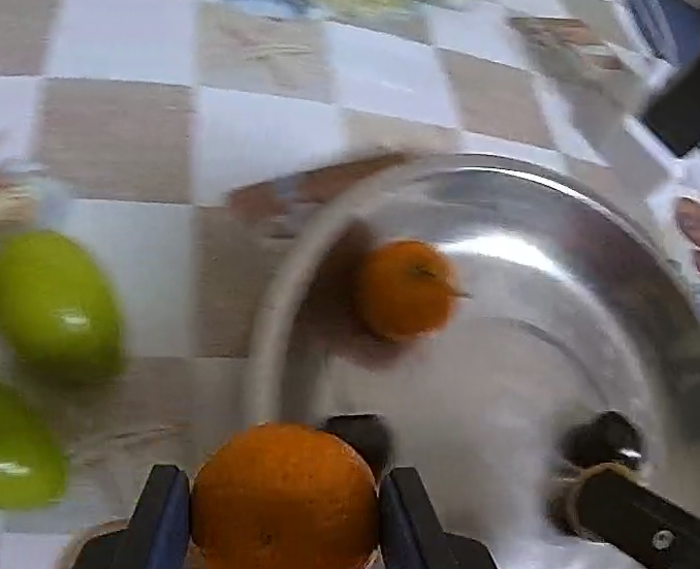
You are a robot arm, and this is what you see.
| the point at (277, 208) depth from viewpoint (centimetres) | 25 |
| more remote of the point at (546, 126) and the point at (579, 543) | point at (546, 126) |
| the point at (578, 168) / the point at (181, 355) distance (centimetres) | 25 |
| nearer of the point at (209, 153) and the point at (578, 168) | point at (209, 153) |
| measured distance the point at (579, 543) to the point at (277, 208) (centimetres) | 19 |
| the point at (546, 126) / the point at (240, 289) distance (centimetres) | 21 |
